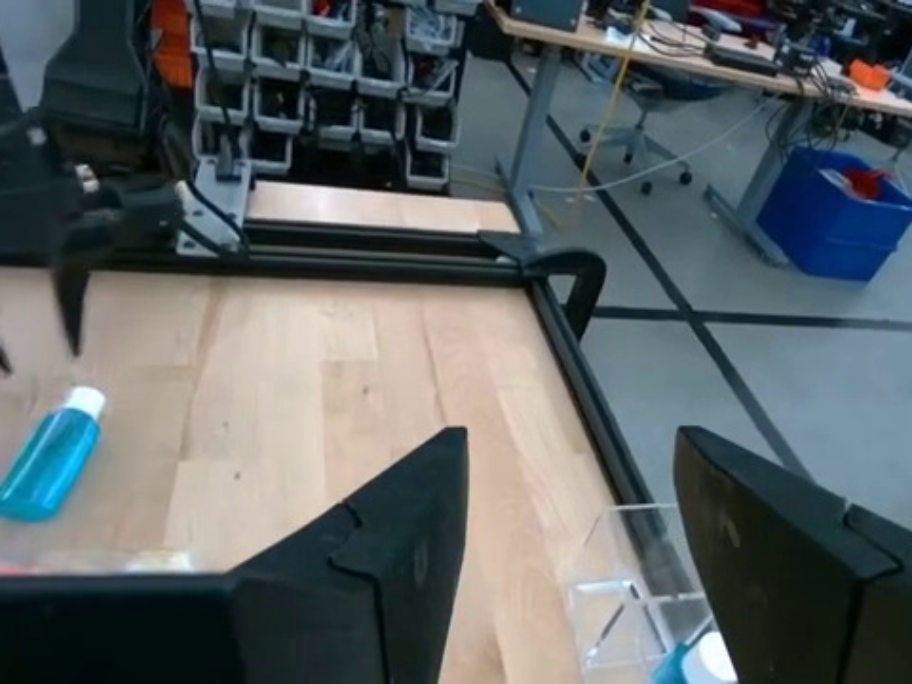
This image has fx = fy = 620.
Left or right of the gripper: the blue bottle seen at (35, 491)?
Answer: Left
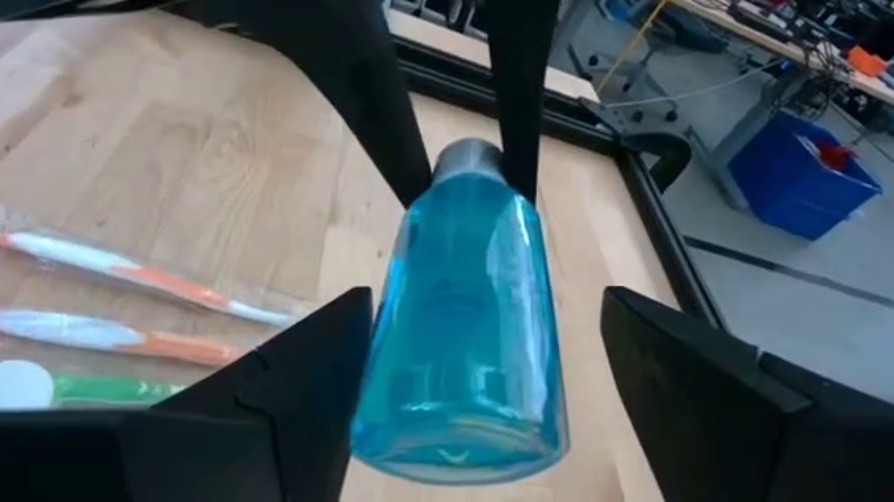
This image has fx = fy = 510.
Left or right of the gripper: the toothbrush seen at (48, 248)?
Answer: Left
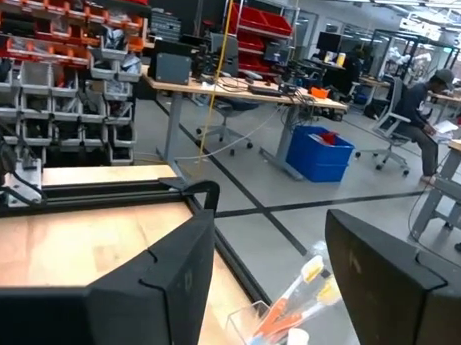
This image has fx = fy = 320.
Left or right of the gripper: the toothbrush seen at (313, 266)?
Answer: Right
